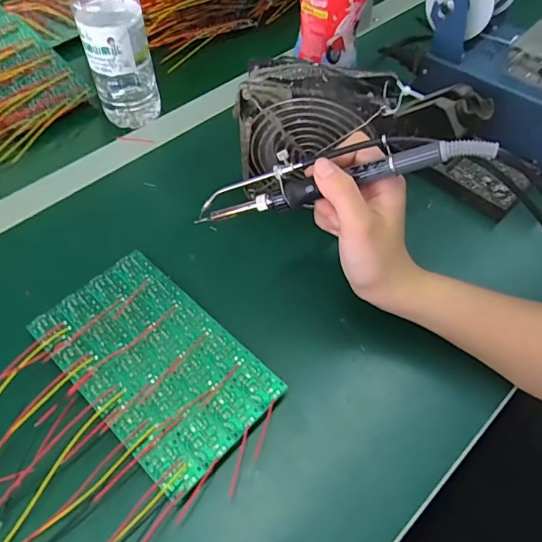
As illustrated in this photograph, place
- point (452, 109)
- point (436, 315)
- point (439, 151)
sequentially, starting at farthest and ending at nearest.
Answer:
point (452, 109)
point (436, 315)
point (439, 151)

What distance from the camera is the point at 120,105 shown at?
506mm

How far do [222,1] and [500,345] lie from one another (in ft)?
1.789

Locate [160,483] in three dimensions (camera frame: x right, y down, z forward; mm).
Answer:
(-68, 132, 280)

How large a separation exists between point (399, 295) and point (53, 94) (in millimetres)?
451

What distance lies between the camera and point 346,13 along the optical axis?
1.308ft

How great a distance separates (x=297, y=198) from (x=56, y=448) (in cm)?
23.1

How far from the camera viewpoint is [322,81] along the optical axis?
34.5 centimetres

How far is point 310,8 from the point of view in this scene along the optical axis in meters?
0.400

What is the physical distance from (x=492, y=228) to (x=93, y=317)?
1.212 ft

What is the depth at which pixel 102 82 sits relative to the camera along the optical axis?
1.582 feet

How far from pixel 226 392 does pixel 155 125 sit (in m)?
0.326

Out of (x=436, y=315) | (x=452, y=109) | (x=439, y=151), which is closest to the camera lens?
(x=439, y=151)

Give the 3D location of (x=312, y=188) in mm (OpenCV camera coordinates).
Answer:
(28, -56, 308)

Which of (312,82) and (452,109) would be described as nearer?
(312,82)

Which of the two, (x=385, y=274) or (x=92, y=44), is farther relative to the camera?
(x=92, y=44)

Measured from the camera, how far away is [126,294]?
14.20 inches

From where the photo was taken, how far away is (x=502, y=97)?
1.359ft

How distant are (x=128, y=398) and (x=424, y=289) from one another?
0.714 ft

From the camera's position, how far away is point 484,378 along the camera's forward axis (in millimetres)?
333

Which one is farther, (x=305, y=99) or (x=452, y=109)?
(x=452, y=109)

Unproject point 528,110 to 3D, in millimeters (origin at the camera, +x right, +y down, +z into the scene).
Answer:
(231, -145, 407)

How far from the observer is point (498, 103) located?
42.1 centimetres
